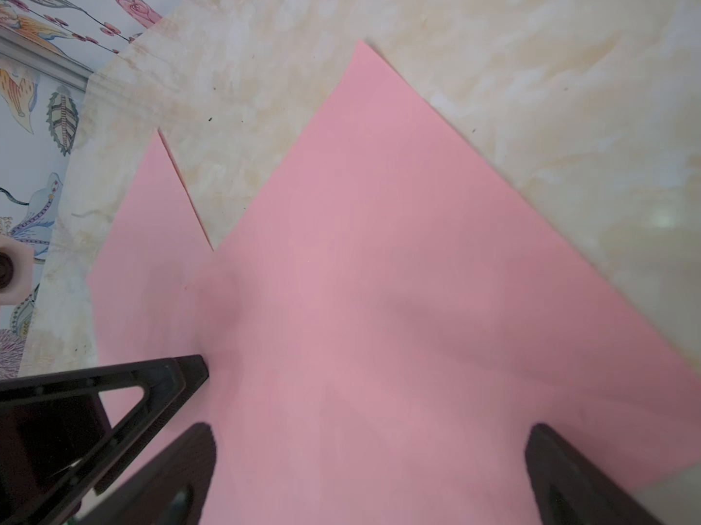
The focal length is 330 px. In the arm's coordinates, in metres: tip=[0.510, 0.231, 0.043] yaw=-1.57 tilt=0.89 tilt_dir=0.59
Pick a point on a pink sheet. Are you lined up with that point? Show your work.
Pink sheet: at (405, 323)
Going straight down, the gripper lands at: (417, 428)
Gap right in the picture ≈ -0.004 m
Gap up in the picture ≈ 0.036 m
Picture right, in the arm's axes = (cos(yaw), sin(yaw)) = (cos(-1.57), sin(-1.57)) = (0.001, -1.000)
Picture up, in the arm's axes = (-sin(yaw), cos(yaw)) = (1.000, 0.001)
Move = gap right · picture right + gap up · picture up = -0.004 · (0.001, -1.000) + 0.036 · (1.000, 0.001) = (0.036, 0.004) m
New position = tip + move = (0.510, 0.231) + (0.036, 0.004) = (0.546, 0.235) m
Length of the move = √(0.036² + 0.004²) = 0.036 m
Lined up (within 0.02 m)? 0.036 ≥ 0.02, so no
